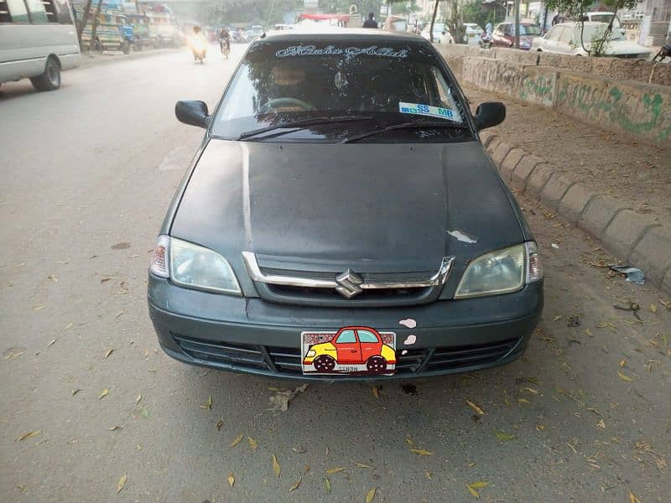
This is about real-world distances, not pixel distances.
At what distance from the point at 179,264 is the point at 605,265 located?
3.09 m

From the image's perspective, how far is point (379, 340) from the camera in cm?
190

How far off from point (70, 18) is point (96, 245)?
12.6m

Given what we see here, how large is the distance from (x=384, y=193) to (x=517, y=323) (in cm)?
81

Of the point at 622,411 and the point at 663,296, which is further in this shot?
the point at 663,296

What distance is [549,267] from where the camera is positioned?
3.64 meters

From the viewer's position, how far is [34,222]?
14.2 ft

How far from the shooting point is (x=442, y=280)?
1946 mm

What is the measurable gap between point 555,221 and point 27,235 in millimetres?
4520

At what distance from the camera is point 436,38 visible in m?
27.7

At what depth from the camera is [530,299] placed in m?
2.06

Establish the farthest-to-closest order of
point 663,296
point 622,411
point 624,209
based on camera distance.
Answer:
point 624,209 > point 663,296 > point 622,411

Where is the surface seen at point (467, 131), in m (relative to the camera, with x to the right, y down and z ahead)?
(0.77, -0.71, 2.92)

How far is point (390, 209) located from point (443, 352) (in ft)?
2.14

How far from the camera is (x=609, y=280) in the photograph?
347 centimetres

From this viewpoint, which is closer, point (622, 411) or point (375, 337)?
point (375, 337)

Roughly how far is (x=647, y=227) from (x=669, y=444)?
2.00m

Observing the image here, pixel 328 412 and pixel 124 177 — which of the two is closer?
pixel 328 412

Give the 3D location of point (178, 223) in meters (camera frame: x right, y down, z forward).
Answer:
(-0.69, -0.12, 2.20)

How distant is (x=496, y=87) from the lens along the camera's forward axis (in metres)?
9.91

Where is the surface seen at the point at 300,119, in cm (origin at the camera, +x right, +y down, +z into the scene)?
(-20, -77, 290)

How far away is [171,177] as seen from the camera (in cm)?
557

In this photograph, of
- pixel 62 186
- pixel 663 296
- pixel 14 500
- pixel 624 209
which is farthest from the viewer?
pixel 62 186
